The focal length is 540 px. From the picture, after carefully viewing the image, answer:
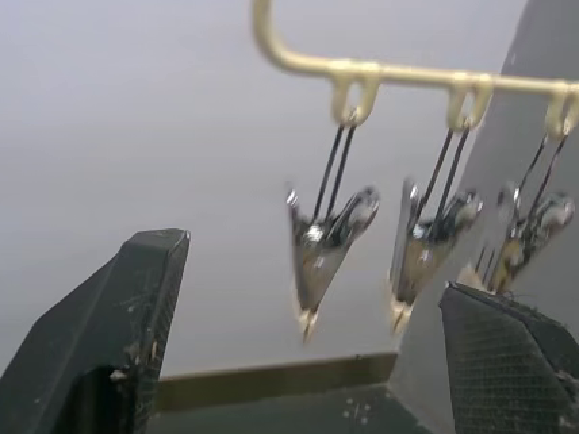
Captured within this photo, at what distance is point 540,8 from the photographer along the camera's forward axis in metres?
0.87

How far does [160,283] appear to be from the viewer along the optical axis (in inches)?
2.96

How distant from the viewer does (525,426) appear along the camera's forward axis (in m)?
0.07

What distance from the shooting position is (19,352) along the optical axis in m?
0.06

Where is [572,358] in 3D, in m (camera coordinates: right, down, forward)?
(0.039, 0.020, 0.074)

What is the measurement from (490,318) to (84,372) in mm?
64

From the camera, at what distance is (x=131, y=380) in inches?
2.49

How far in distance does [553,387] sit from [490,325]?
19 millimetres

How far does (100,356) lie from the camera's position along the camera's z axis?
0.06 meters

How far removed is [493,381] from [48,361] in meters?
0.07

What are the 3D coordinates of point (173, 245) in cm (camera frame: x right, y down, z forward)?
(-1.8, 0.5, 8.5)

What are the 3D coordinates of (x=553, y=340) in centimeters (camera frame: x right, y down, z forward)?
(3.9, 1.8, 7.8)

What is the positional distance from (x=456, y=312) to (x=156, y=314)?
58 millimetres

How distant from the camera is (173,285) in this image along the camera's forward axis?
8.2 cm

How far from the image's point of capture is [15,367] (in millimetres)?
62

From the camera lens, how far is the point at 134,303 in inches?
2.81
